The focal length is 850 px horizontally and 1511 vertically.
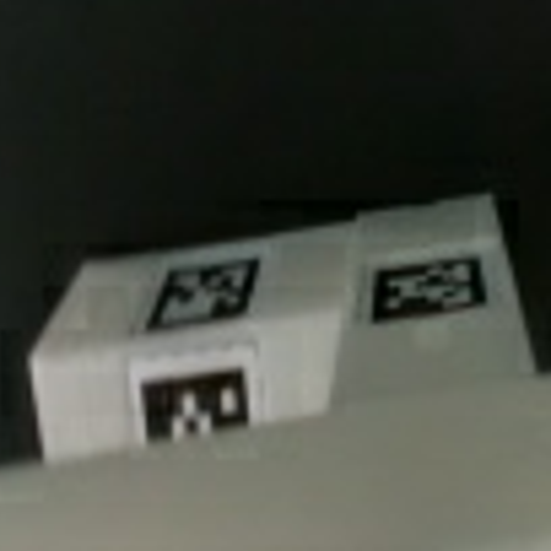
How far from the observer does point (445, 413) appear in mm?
113

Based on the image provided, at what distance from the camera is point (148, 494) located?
0.113 m

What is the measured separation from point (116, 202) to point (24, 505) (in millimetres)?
84

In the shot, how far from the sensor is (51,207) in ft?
0.658

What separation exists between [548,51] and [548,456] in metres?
0.091

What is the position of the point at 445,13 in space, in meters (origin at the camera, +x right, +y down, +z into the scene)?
(0.036, -0.032, 0.180)

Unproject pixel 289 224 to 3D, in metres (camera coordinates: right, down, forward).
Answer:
(0.003, -0.006, 0.192)

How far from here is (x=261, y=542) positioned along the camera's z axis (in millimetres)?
99

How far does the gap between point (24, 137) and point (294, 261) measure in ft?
0.208

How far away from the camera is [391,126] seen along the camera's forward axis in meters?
0.185

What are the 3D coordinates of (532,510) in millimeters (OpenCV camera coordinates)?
(29, 15, 92)

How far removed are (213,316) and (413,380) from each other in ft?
0.183

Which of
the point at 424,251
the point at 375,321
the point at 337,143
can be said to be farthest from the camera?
the point at 337,143

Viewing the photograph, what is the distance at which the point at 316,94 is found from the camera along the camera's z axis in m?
0.187

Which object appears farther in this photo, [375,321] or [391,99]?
[391,99]

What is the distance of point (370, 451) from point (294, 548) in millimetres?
17

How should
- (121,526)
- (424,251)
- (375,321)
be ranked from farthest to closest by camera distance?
(424,251) → (375,321) → (121,526)

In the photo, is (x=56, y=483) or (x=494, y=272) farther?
(x=494, y=272)

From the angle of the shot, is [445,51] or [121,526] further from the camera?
[445,51]

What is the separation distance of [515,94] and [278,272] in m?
0.056

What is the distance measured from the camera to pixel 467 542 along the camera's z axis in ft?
0.299

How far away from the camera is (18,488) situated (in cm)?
12.2

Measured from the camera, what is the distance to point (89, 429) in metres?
0.170
